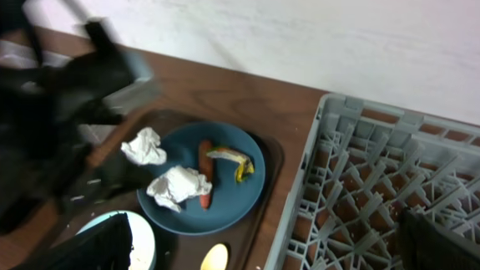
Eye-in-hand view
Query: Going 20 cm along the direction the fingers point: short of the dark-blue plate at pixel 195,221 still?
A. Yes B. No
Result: A
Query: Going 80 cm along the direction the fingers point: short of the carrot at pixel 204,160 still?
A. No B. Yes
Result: A
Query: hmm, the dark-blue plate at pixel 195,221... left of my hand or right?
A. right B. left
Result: B
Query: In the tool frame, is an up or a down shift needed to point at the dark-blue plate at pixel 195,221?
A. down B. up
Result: A
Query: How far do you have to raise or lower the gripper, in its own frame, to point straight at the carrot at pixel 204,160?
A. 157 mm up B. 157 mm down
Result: B
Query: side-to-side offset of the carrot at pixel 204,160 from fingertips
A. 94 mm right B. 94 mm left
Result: B
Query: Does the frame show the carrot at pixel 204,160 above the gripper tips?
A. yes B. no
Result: A
